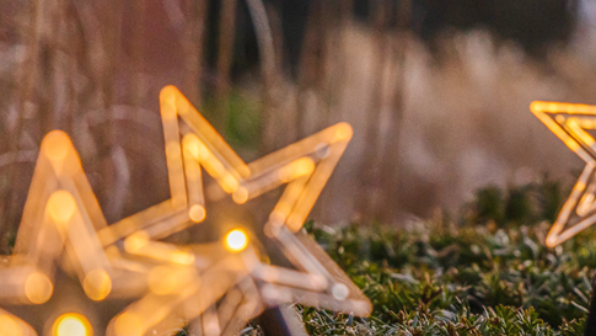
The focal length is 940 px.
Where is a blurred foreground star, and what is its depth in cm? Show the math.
Location: (245, 224)
Edge pixels: (171, 86), (277, 303)
Size in pixels = sqrt((277 - 171)^2 + (303 - 86)^2) = 242 px
Real size ≈ 9.7 cm
Depth = focal length * real size / size in pixels = 940 * 9.7 / 242 = 37.7 cm
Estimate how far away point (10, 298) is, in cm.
33.3
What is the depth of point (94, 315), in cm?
33.9
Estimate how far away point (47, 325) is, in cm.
33.5
